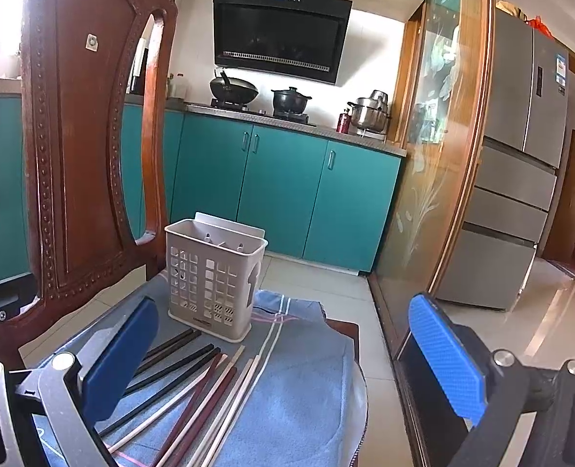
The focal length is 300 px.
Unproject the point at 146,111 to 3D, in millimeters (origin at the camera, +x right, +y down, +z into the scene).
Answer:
(-248, -211, 456)

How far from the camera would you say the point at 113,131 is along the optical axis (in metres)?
0.37

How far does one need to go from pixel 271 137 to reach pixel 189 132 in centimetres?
48.2

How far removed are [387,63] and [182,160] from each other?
1.58 metres

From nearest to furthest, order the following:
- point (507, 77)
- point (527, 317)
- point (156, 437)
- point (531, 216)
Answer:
point (156, 437) → point (507, 77) → point (531, 216) → point (527, 317)

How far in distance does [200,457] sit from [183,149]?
1658mm

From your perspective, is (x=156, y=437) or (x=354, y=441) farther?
(x=354, y=441)

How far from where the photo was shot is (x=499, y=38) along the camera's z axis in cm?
109.0

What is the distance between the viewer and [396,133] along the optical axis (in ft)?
5.79

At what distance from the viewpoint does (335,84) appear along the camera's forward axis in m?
1.92

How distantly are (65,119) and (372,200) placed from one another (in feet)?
5.08

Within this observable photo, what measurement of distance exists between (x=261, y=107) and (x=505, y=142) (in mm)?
1606

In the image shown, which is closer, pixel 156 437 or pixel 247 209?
pixel 156 437

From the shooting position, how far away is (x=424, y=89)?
54.83 inches

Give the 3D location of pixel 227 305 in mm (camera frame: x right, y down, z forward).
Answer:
(-86, 105, 423)

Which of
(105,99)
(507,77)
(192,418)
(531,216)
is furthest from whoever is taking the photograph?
(531,216)

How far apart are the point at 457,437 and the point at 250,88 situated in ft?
6.66

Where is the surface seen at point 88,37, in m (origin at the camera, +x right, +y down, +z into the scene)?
(-0.265, -0.252, 0.268)

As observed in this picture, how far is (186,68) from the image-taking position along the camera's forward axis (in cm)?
192.2

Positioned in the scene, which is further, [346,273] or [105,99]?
[346,273]

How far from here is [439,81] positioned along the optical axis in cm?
117.3

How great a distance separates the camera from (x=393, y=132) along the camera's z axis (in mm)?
1843

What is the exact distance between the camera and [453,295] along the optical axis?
1575mm
